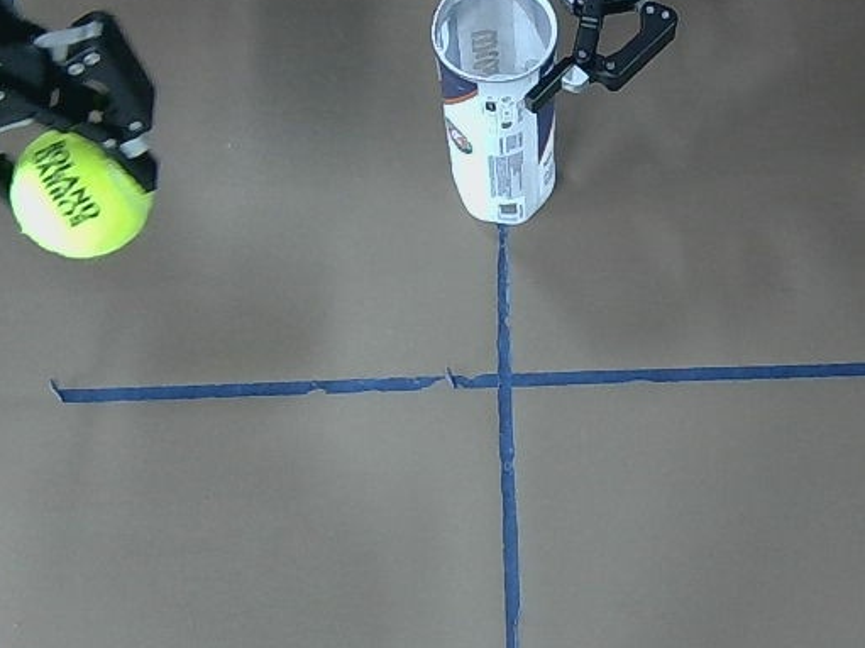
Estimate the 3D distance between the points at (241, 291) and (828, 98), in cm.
48.2
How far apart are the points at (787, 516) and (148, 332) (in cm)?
47.2
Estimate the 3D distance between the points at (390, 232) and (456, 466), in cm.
18.5
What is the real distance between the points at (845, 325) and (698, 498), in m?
0.171
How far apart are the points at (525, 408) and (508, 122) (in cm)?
21.1
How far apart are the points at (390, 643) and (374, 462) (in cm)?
12.0
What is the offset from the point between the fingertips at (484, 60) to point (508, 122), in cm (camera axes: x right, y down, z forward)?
1.4, 3.8, 0.8
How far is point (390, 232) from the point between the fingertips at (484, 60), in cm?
20.2
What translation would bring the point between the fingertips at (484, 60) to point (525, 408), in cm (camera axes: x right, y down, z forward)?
2.1, 23.1, 9.3
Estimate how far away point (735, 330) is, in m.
0.854
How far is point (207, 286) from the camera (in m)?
0.854
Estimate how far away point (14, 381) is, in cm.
81.7
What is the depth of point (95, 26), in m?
0.549
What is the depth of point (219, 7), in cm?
95.4
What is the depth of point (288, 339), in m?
0.843
